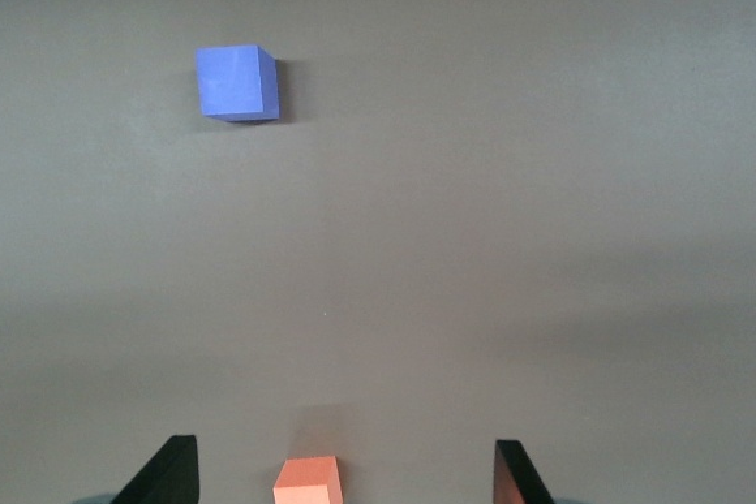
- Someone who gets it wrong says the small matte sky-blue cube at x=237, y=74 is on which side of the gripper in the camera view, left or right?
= right
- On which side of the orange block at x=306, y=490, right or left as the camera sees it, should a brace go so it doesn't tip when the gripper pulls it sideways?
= right
